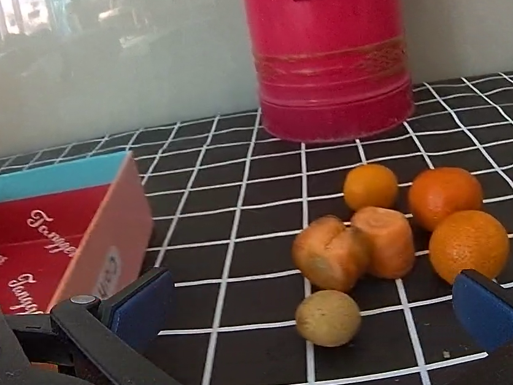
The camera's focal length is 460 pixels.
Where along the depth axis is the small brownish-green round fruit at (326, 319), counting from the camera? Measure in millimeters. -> About 175 millimeters from the camera.
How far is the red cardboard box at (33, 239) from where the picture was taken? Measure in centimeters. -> Roughly 29.0 centimeters from the viewpoint.
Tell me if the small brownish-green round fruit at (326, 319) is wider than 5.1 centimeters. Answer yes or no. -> no
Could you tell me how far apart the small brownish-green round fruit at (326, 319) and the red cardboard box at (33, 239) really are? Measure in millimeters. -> About 241 millimeters apart.
